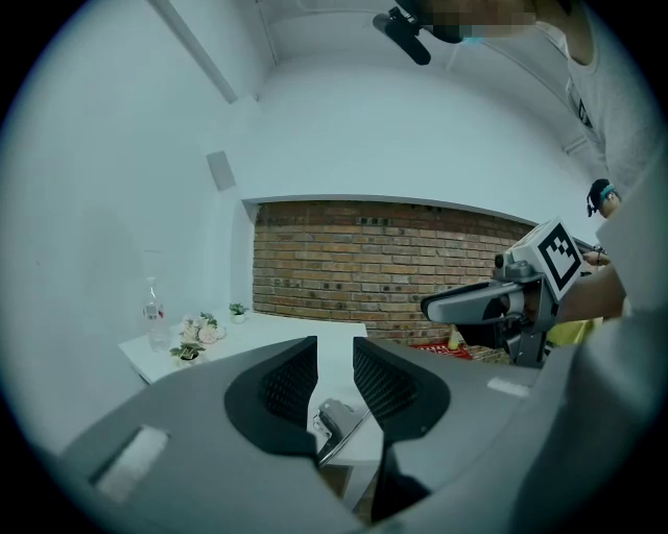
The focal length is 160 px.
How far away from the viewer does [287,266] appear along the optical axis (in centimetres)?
95.4

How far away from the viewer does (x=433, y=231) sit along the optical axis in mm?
887

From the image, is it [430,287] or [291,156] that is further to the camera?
[430,287]

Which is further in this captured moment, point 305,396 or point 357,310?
point 357,310

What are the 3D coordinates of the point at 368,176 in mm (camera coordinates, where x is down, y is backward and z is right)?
(-467, -770, 179)

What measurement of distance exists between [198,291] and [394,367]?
97.8 cm

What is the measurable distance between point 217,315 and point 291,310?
0.43 meters

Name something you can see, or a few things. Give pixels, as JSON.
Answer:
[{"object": "clip", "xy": [337, 423]}]

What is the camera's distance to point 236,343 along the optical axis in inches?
17.80

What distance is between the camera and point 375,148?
0.76m

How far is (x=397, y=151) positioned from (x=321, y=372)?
1.08 m

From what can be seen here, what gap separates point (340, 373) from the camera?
1.216 feet

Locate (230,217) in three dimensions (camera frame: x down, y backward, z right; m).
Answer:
(-0.262, -0.773, -0.595)

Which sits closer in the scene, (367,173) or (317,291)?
(367,173)

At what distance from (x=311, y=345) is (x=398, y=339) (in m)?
1.00

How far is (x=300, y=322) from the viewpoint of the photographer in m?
0.70

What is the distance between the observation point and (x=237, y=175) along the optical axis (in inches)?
30.35

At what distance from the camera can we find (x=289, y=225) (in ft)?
3.13
